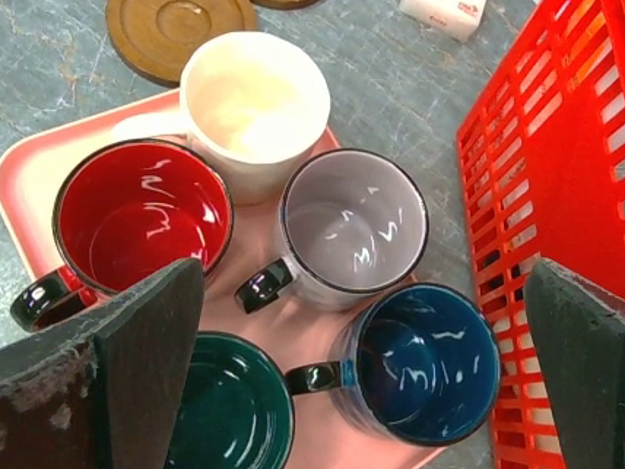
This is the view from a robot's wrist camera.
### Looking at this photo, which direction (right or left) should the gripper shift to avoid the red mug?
Right

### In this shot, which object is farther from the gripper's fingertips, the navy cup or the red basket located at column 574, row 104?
The navy cup

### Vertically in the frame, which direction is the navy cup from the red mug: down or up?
Down

